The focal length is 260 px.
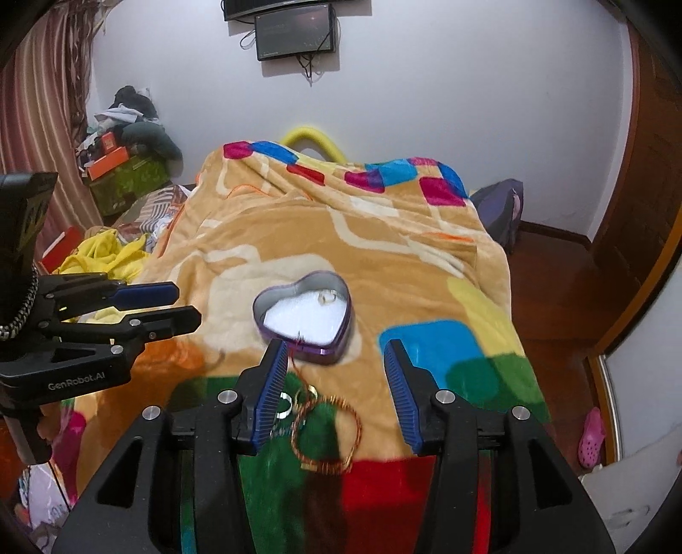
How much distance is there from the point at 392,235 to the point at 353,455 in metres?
0.313

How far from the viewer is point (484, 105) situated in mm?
966

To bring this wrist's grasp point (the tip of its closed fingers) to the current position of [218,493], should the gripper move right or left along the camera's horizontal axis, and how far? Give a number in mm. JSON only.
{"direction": "left", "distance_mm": 26}

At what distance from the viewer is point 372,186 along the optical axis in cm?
69.3

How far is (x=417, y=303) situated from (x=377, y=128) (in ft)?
4.104

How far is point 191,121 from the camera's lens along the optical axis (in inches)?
50.01

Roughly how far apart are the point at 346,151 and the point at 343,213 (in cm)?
110.3

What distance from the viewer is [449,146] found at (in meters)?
1.190

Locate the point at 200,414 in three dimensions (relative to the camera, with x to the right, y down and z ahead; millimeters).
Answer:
(-39, 40, 64)

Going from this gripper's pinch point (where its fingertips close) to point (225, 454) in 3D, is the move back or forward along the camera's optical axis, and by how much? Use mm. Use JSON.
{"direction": "back", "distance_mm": 77}

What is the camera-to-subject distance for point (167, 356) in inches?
9.16

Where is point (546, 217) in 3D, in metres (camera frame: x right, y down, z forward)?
(1.438, -0.435, 1.300)

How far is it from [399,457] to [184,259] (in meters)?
0.376

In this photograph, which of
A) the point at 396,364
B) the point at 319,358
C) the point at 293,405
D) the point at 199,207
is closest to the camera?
the point at 396,364

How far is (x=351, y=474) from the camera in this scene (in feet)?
0.506

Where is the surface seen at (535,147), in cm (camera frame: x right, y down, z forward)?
(116.3, -77.3, 102.6)

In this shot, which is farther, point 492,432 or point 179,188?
point 179,188

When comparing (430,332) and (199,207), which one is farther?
(199,207)

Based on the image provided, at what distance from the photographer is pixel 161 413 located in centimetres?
6.3

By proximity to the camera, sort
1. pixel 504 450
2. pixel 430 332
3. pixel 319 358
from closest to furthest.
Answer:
1. pixel 504 450
2. pixel 319 358
3. pixel 430 332

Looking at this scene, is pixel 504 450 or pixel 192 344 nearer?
pixel 504 450

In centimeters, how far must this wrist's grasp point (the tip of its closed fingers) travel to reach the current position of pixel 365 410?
10.0

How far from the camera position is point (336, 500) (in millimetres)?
140

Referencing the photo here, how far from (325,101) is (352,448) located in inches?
57.05

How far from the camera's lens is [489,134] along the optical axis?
3.511 ft

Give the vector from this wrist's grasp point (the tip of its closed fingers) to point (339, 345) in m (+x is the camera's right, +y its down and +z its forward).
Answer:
(0.005, 0.020, 0.104)

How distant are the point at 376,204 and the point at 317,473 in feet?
1.920
